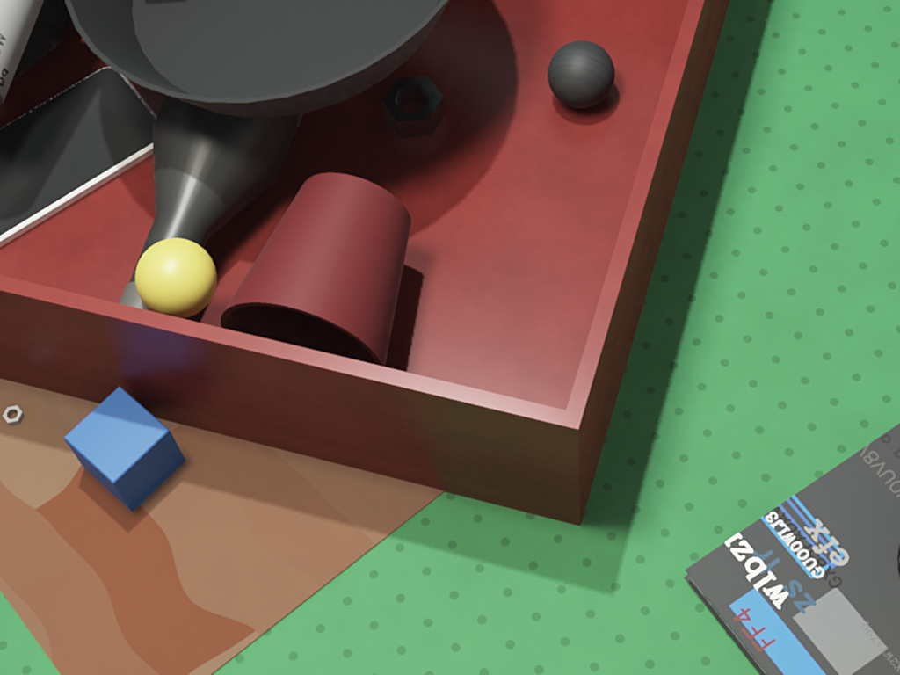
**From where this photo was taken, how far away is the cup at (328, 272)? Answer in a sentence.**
The cup at (328, 272) has a depth from the camera of 84.0 cm.

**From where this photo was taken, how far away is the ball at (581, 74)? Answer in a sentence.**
The ball at (581, 74) has a depth from the camera of 94.9 cm.

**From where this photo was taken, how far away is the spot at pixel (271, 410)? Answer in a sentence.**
The spot at pixel (271, 410) has a depth from the camera of 84.5 cm.

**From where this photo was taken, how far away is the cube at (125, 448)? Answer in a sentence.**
The cube at (125, 448) has a depth from the camera of 85.3 cm.

